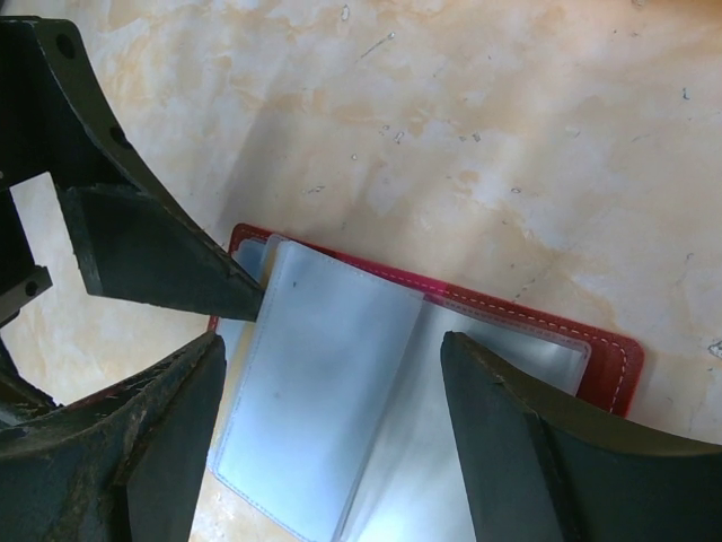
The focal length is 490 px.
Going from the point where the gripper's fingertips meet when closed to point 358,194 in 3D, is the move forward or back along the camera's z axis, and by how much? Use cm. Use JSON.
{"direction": "forward", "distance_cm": 3.1}

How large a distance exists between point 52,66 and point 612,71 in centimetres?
17.0

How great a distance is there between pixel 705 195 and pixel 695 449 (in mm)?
86

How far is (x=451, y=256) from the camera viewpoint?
15.9cm

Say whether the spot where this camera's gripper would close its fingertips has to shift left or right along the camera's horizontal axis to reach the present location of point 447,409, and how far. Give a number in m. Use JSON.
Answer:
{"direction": "right", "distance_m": 0.034}

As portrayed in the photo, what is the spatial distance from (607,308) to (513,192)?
0.140 feet

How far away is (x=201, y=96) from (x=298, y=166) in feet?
0.25

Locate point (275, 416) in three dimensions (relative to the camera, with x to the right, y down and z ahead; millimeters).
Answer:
(-30, 51, 170)

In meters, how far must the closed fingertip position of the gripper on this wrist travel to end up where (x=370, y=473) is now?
0.05

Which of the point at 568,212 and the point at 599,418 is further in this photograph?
the point at 568,212

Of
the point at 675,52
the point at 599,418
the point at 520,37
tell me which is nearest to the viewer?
the point at 599,418

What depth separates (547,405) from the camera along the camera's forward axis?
0.09m

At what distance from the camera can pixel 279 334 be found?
6.72 inches

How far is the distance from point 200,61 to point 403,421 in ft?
0.63

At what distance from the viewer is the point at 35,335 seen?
31.3 centimetres

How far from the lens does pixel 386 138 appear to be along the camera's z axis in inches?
6.88

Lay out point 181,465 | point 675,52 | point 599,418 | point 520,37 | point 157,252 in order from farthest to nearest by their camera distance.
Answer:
1. point 157,252
2. point 520,37
3. point 675,52
4. point 181,465
5. point 599,418

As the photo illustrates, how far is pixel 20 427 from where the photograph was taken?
7.7cm

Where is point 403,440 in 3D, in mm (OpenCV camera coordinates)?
(13, 53, 153)

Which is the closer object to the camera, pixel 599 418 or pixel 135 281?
pixel 599 418

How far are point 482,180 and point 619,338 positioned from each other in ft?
0.20

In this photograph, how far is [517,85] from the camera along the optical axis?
15.1cm

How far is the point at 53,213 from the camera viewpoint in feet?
1.01

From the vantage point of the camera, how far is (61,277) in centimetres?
29.7

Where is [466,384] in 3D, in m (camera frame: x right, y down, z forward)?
(0.026, 0.028, 0.123)

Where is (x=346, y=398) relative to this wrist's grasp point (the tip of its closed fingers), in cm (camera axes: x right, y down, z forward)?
(0.3, 2.0, 1.0)

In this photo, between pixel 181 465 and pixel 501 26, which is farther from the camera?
pixel 501 26
